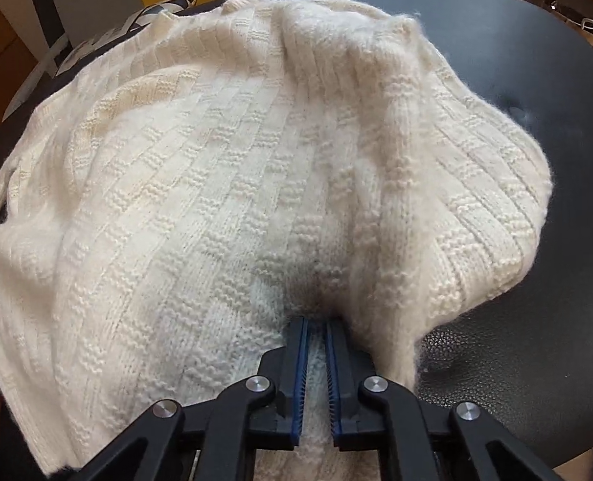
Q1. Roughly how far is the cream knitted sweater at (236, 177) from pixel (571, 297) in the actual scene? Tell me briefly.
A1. Roughly 0.209 meters in a straight line.

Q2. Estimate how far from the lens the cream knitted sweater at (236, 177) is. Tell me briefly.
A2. Estimated at 0.150 meters.

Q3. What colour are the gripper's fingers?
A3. Black with blue edges

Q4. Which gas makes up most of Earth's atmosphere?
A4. Nitrogen

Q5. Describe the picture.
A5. A two-fingered robot gripper is positioned over a cream knitted garment lying rumpled on a dark, round-edged surface.

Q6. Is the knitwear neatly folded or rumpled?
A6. Rumpled

